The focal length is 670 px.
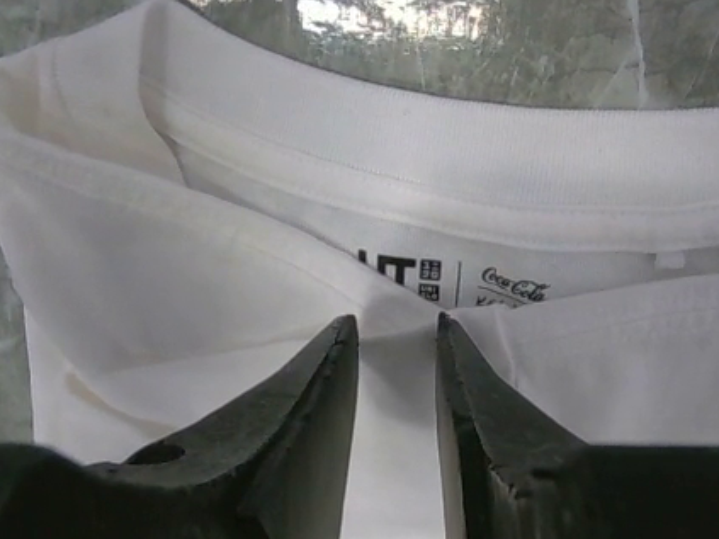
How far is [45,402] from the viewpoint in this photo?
7.89 inches

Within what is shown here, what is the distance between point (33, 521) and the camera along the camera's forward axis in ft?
0.123

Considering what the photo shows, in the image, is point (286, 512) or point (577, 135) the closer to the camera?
point (286, 512)

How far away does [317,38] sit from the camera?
14.9cm

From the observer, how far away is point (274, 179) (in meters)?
0.158

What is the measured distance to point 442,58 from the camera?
0.142 metres

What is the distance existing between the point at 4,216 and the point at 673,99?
0.157 metres

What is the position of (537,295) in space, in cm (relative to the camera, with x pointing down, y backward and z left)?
(0.6, -14.7, -4.0)

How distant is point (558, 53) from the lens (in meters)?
0.135

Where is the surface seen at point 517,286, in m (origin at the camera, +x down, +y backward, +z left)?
(0.004, -0.148, -0.036)

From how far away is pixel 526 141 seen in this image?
138 millimetres

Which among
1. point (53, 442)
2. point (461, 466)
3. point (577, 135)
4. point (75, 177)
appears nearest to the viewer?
point (461, 466)

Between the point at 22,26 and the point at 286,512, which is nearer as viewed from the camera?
the point at 286,512

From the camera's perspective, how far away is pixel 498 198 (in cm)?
14.2

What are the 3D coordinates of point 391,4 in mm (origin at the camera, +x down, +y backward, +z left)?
(-57, -142, -7)

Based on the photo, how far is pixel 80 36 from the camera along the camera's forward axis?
15.7 cm

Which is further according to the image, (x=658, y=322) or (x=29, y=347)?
(x=29, y=347)

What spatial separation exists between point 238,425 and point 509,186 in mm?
80

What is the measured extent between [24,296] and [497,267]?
123mm

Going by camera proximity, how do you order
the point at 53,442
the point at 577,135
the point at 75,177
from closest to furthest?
the point at 577,135 → the point at 75,177 → the point at 53,442

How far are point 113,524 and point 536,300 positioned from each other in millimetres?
116

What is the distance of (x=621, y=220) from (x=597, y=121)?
0.021 m
